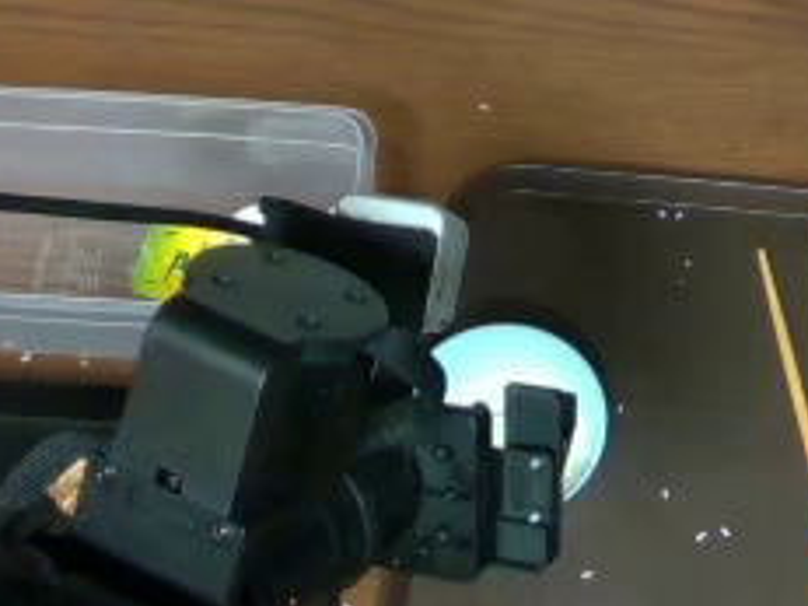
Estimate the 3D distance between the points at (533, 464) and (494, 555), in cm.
4.1
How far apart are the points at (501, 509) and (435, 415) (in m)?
0.048
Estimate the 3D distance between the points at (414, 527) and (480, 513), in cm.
2.7
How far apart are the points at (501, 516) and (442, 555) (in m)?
0.026
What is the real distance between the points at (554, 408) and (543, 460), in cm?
1.9
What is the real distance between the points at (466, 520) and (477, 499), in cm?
1.0
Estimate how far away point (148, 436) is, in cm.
42.4
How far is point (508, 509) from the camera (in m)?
0.565
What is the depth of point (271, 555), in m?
0.471
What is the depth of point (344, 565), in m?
0.509
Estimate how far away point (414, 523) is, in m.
0.556
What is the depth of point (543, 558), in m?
0.567
